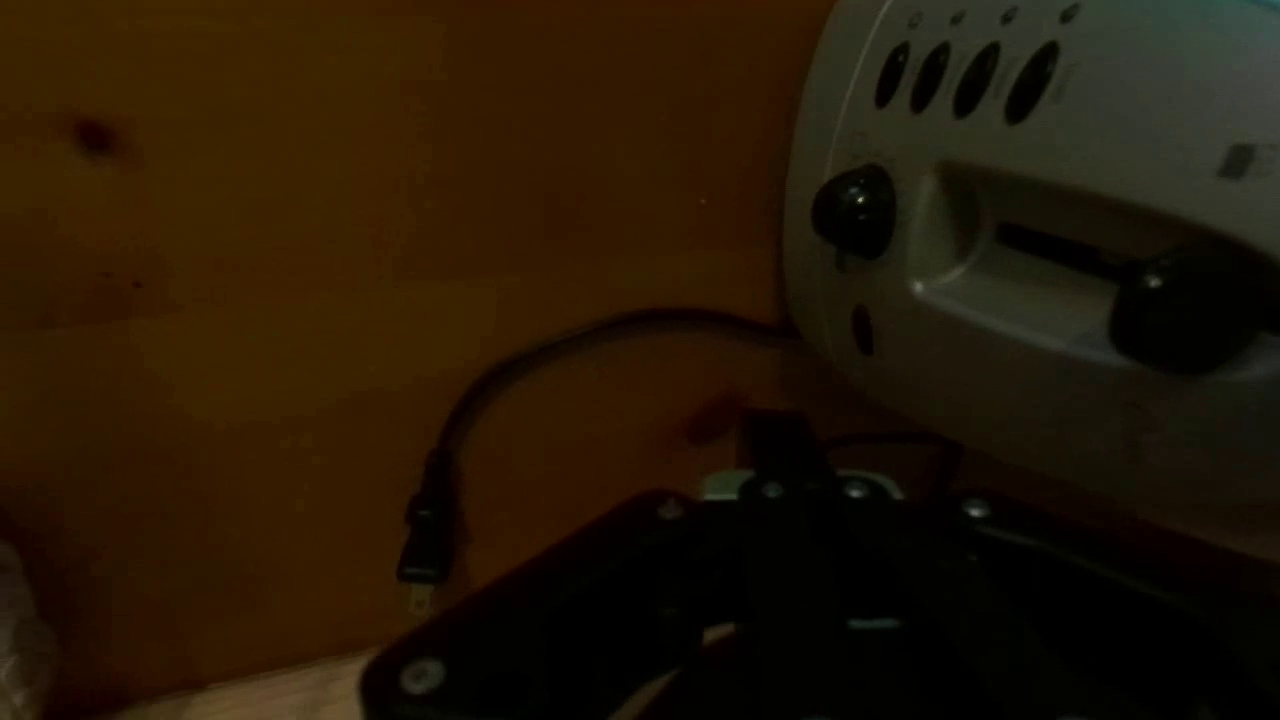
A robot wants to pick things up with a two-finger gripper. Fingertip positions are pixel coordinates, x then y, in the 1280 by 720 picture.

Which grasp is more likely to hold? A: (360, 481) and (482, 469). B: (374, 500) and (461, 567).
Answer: B

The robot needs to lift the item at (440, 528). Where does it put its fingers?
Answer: [[371, 522], [483, 528]]

